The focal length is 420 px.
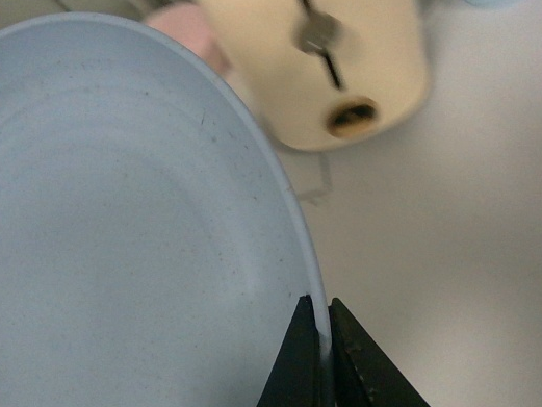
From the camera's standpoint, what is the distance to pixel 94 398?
0.444ft

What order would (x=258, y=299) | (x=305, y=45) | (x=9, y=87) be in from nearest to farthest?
1. (x=258, y=299)
2. (x=9, y=87)
3. (x=305, y=45)

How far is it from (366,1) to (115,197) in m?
0.173

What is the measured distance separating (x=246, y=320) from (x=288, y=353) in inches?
1.68

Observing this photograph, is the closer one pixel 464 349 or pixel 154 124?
pixel 154 124

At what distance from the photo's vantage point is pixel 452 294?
25.6 cm

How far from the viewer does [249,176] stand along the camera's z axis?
0.118 metres

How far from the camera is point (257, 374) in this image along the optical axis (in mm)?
115

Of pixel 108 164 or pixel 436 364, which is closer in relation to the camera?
pixel 108 164

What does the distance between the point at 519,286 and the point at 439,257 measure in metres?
0.047

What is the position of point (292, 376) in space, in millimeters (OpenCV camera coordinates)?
(4, 30, 72)

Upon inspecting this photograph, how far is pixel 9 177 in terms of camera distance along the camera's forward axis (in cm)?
16.9

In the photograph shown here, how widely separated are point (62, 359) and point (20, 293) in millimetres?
33

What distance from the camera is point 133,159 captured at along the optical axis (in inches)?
5.71

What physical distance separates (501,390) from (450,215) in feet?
0.356

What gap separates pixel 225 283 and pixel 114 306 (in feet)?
0.138

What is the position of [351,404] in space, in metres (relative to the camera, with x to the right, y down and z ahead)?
(0.015, 0.037, 0.076)

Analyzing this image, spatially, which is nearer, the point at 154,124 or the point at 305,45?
the point at 154,124

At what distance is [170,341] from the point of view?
0.127 metres

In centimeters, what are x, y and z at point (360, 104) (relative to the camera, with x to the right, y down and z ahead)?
(6.0, -6.7, 28.1)

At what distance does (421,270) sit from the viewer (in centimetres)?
26.7

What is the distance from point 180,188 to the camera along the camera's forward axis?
0.135 m

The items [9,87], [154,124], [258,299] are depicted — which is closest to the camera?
[258,299]
